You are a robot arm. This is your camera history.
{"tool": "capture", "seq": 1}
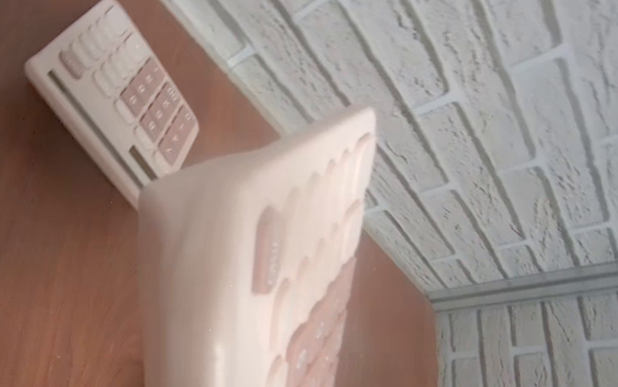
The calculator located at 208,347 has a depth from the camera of 0.062 m.
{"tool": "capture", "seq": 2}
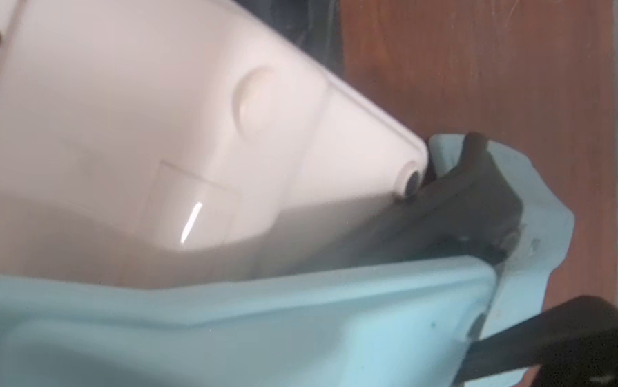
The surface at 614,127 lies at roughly 0.534 m from the camera.
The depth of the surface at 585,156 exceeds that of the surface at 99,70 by 0.385 m.
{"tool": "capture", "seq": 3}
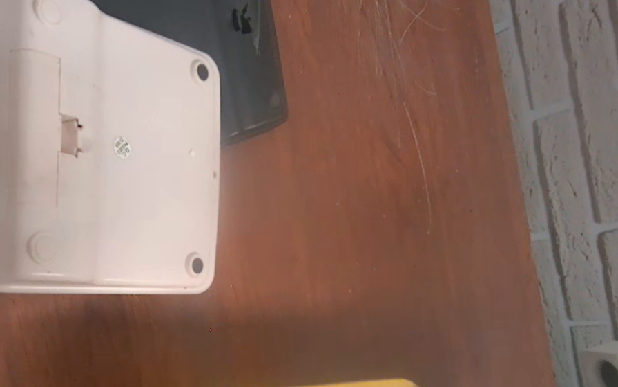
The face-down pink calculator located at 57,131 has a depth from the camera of 0.172 m.
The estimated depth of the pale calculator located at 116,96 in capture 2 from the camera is 0.090 m.
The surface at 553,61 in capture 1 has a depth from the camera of 0.542 m.
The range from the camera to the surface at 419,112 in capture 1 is 0.590 m.
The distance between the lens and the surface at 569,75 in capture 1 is 0.555 m.
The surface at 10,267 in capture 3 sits 0.153 m from the camera.
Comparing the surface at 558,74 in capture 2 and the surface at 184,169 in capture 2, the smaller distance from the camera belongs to the surface at 184,169 in capture 2.
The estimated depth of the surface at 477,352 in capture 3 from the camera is 0.518 m.
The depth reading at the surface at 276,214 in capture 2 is 0.122 m.
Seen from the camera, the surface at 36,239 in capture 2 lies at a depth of 0.084 m.
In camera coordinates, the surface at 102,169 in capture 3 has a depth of 0.188 m.
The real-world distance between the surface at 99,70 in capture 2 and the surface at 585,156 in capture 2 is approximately 0.467 m.
